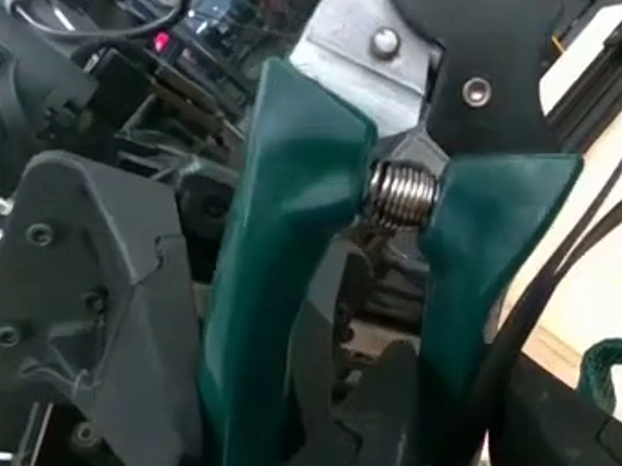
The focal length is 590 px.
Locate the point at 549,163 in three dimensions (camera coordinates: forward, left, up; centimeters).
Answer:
(8.6, -3.6, 1.1)

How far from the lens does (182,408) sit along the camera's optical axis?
10.5 cm

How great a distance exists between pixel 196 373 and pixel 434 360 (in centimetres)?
4.4

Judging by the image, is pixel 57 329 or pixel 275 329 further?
pixel 57 329

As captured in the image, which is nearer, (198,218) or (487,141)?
(487,141)

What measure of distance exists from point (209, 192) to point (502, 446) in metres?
0.09

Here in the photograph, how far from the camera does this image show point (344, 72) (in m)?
0.10

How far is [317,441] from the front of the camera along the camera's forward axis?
0.07 m

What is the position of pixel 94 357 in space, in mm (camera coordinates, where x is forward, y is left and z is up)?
(136, 47, -27)

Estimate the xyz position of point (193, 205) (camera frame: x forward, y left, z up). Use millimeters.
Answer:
(140, 26, 6)

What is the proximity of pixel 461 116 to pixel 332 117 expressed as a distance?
0.02 m

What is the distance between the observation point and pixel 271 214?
0.09m

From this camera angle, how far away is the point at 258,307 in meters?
0.10

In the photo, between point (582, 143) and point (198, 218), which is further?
point (582, 143)

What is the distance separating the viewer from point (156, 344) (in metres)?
0.11

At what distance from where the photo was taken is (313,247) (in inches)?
3.71

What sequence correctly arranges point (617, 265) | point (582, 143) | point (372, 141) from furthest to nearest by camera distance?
1. point (582, 143)
2. point (617, 265)
3. point (372, 141)

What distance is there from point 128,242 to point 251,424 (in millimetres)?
45

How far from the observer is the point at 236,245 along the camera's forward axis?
0.09m

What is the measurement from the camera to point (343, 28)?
0.321 feet

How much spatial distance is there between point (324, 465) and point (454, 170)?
49mm

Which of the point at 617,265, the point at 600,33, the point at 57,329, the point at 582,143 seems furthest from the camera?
the point at 600,33
